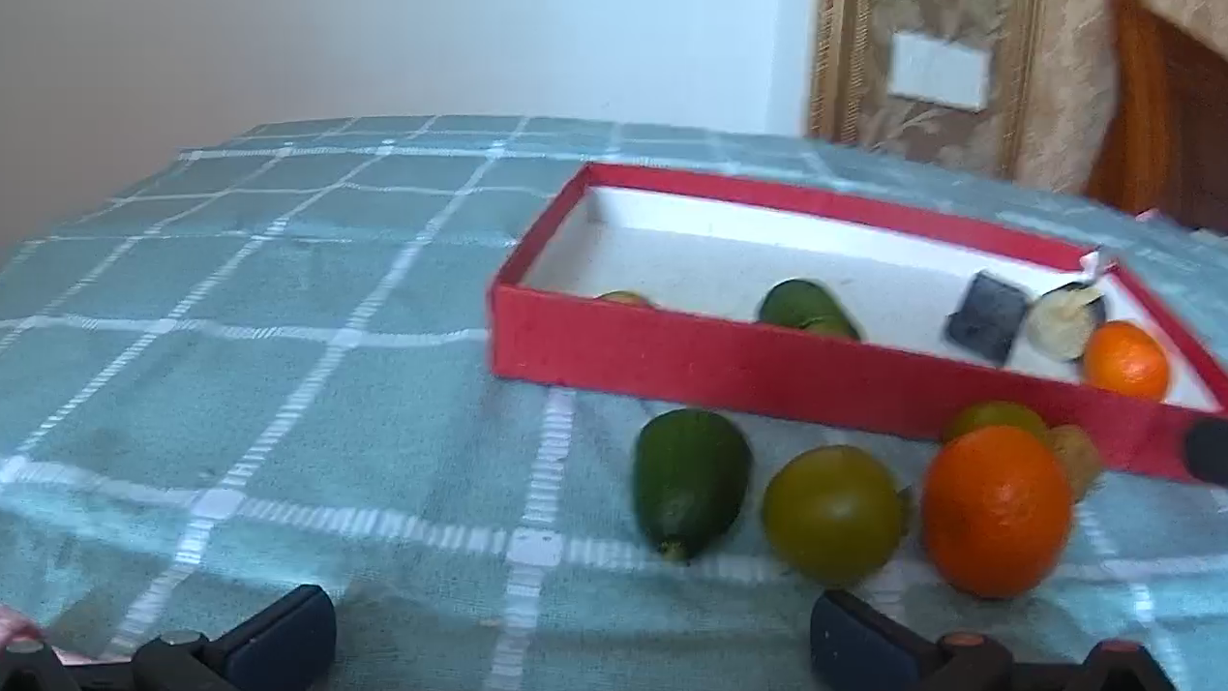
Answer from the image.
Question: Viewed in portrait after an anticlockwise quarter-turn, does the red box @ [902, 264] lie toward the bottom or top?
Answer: Top

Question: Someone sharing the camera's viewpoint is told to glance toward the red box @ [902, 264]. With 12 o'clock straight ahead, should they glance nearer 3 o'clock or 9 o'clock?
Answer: 3 o'clock

